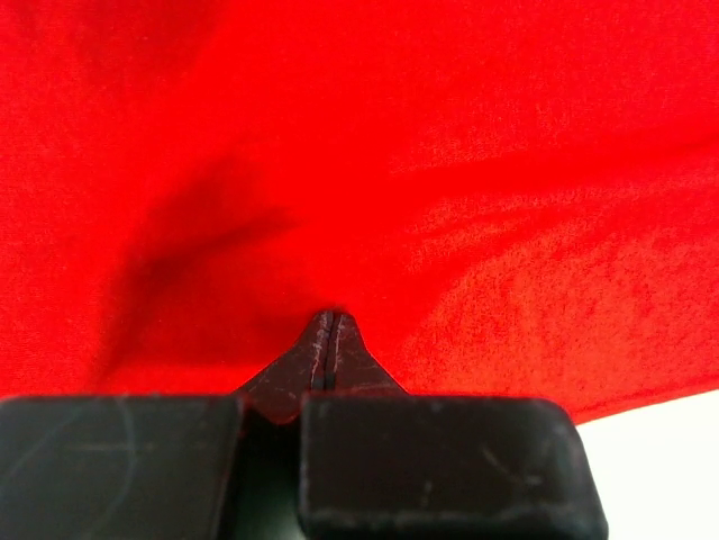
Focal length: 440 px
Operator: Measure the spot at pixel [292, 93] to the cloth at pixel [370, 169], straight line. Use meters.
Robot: distance from the spot at pixel [292, 93] to the cloth at pixel [370, 169] is roughly 0.029 meters
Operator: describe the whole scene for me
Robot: a bright red cloth with soft folds and shadows fills most of the view, lying over a white surface that shows at the lower right. the dark, scuffed gripper jaws come in from the bottom edge, with their narrow tips close together over the fabric.
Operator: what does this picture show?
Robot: a close-up of a red cloth on a white surface, with a black gripper's tips at the bottom of the view.
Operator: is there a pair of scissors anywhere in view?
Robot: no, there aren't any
